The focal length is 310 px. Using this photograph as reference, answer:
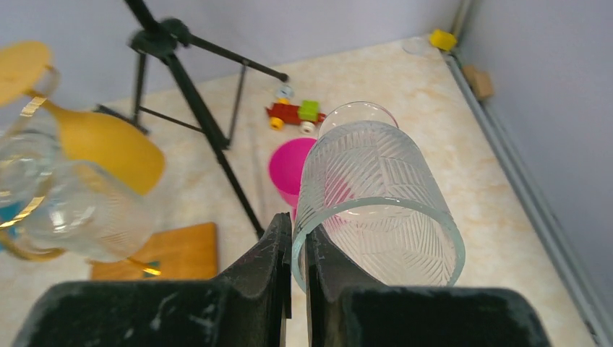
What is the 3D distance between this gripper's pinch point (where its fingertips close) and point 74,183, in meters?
0.188

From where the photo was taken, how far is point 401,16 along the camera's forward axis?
647mm

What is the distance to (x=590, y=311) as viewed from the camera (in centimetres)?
42.8

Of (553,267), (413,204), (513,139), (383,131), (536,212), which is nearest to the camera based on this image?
(413,204)

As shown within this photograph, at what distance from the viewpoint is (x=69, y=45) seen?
0.588 m

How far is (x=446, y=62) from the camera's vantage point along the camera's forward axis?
25.62 inches

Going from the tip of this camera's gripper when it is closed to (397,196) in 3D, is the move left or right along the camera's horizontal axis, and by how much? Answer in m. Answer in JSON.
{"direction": "right", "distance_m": 0.035}

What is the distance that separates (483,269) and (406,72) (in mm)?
406

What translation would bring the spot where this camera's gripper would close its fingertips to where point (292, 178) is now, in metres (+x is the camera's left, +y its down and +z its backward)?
(0.015, -0.016, -0.272)

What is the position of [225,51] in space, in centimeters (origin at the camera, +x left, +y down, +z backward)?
(12.6, -19.3, -48.4)

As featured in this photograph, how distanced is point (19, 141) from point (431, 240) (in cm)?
26.6

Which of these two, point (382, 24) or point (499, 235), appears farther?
point (382, 24)

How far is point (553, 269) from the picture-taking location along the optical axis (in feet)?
1.476

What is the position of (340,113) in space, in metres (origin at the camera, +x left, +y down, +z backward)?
(-0.019, -0.036, -0.181)

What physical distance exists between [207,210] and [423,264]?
0.479 meters

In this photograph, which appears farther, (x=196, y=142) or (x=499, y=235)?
(x=196, y=142)

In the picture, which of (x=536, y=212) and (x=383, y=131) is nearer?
(x=383, y=131)

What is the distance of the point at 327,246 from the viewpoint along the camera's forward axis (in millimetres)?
100

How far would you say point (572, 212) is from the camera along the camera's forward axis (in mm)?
483

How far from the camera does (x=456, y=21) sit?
26.22 inches

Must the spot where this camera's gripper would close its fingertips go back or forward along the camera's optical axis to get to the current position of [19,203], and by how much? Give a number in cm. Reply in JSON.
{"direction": "forward", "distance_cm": 4.8}

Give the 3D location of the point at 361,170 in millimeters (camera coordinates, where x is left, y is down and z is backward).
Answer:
(-21, -2, -120)

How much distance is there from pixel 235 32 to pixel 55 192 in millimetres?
503

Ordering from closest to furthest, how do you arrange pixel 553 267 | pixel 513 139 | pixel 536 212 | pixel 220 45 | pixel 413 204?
pixel 413 204 < pixel 553 267 < pixel 536 212 < pixel 513 139 < pixel 220 45

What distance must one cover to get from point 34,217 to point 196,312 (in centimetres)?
24.3

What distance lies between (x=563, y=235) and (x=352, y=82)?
455mm

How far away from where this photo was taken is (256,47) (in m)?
0.658
